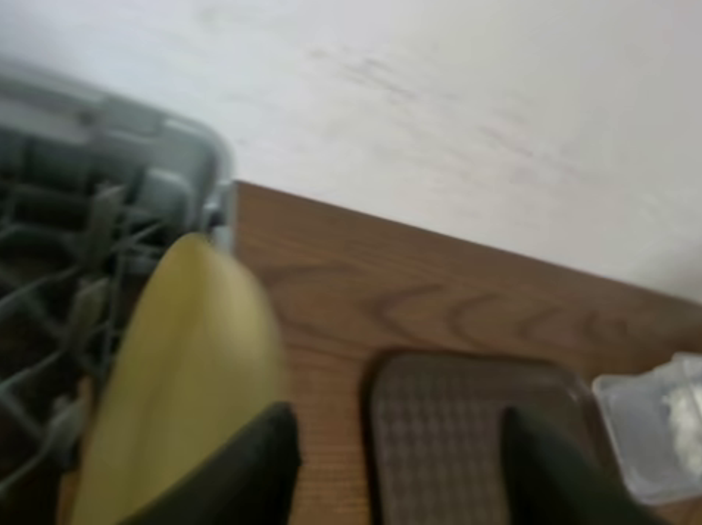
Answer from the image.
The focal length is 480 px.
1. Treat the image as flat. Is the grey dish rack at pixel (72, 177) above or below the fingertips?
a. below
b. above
b. above
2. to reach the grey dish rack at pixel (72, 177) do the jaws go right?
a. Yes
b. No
b. No
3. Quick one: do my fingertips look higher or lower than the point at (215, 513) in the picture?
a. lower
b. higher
b. higher
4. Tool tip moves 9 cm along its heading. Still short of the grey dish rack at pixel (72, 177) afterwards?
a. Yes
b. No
a. Yes
